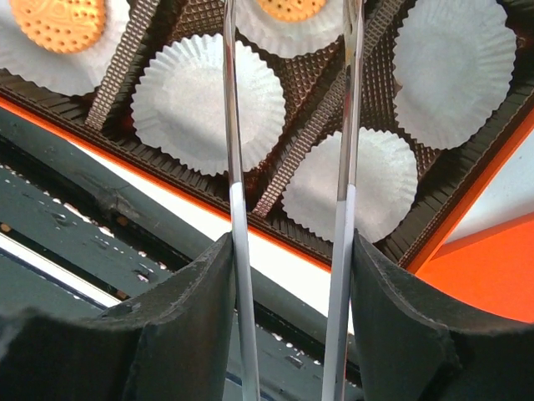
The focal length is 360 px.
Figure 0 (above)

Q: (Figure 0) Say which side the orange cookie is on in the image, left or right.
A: left
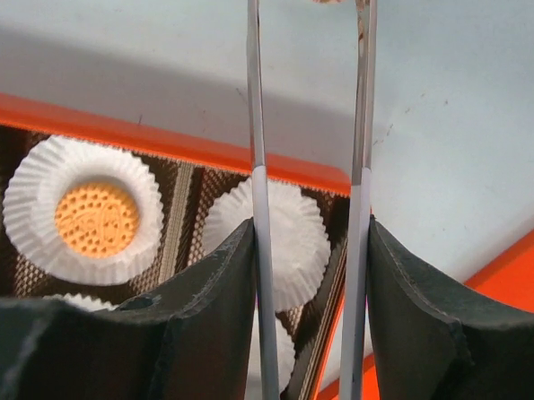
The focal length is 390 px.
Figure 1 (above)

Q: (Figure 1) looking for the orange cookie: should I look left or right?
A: left
